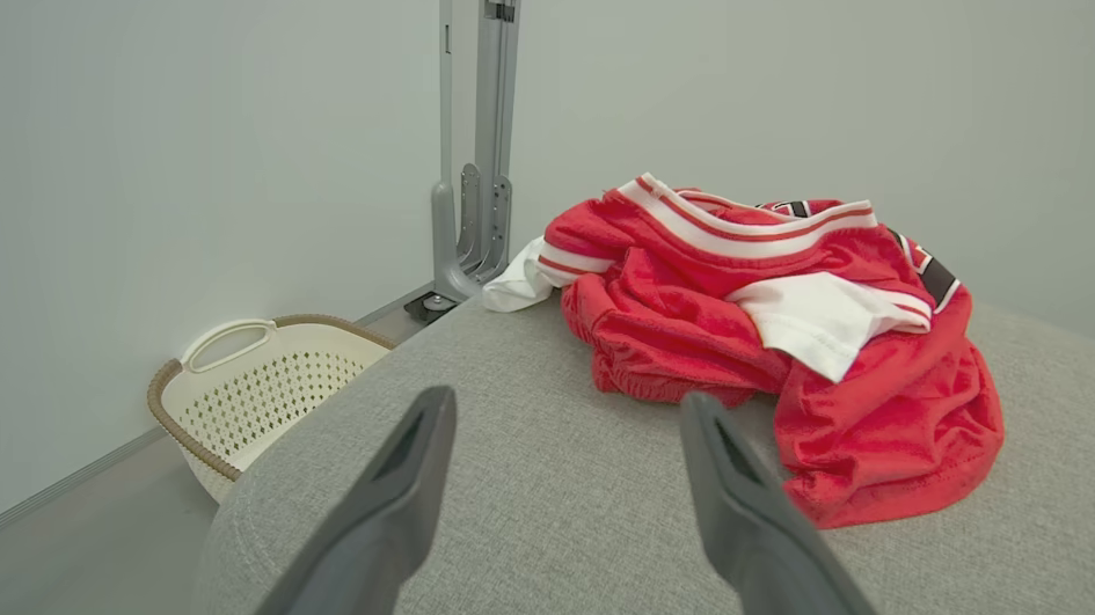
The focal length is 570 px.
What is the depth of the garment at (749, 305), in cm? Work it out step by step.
True size ~ 22.8 cm
Edges: (584, 203), (993, 457)
Size in pixels = sqrt((993 - 584)**2 + (457 - 203)**2) = 481 px
Depth = focal length * true size / size in pixels = 570 * 22.8 / 481 = 27.0 cm
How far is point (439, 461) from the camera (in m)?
0.09
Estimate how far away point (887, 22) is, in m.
0.59
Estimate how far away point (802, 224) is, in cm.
26.9
